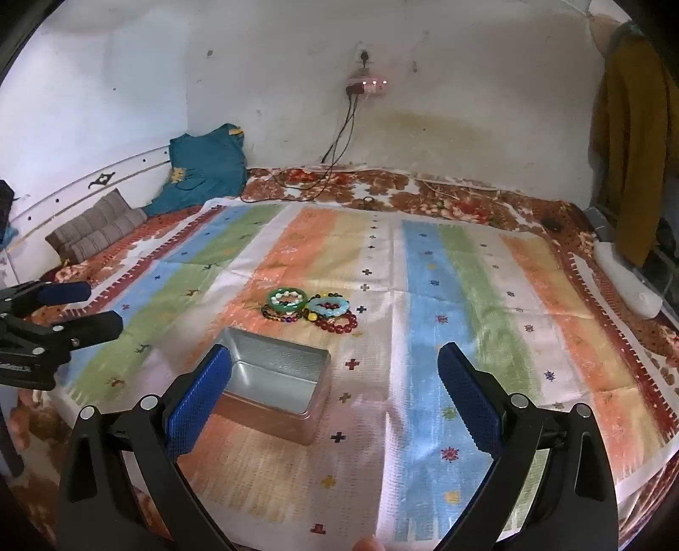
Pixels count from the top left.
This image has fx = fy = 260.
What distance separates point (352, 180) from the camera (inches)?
Approx. 40.3 in.

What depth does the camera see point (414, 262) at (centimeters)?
Approx. 57.1 cm.

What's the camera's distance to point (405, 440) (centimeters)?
Approx. 24.4 cm.

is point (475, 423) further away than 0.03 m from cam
Yes.

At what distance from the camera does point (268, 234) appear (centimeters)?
Approx. 66.4 cm.

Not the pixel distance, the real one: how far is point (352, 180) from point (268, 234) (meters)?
Approx. 0.517 m.

